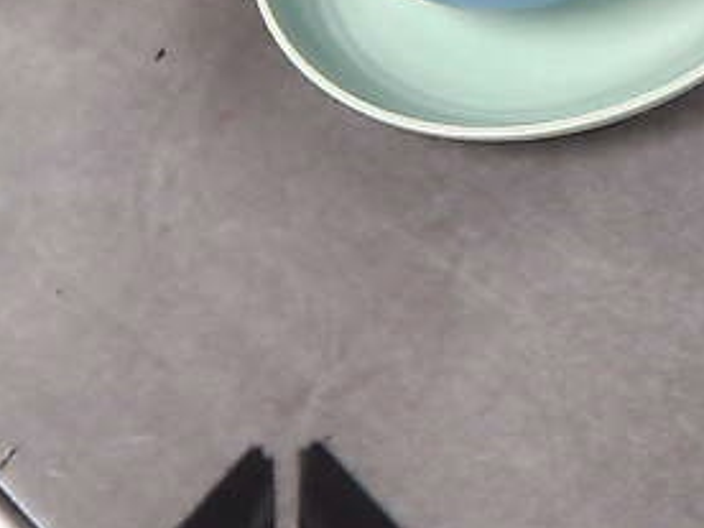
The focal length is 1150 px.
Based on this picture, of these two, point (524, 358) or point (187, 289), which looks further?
point (187, 289)

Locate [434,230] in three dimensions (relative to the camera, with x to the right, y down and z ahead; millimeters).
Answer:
(26, -11, 365)

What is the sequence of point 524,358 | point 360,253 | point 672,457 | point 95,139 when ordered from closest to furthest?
point 672,457 → point 524,358 → point 360,253 → point 95,139

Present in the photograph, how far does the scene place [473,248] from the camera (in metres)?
0.359

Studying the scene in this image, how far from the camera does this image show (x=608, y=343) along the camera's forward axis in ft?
1.093

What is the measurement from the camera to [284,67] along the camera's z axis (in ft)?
1.341

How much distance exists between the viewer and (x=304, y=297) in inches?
14.62

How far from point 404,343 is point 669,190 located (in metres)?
0.090

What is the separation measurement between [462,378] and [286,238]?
3.09 inches

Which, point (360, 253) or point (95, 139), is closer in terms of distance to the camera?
point (360, 253)

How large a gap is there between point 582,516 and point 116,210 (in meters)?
0.193

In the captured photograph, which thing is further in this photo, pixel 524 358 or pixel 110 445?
pixel 110 445

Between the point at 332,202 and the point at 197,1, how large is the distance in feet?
0.358

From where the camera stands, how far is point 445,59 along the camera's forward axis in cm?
38.4

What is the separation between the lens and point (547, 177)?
1.178ft

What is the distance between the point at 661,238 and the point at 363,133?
0.345 feet

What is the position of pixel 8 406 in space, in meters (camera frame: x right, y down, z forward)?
(-0.118, 0.049, 0.392)

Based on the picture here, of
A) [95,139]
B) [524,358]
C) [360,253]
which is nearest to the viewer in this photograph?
[524,358]

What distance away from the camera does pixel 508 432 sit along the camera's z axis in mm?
333

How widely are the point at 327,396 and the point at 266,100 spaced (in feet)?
0.372

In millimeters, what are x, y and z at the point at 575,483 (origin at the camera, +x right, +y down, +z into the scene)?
(61, 60, 322)

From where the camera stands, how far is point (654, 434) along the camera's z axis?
32.0 centimetres

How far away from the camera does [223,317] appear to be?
37.8cm
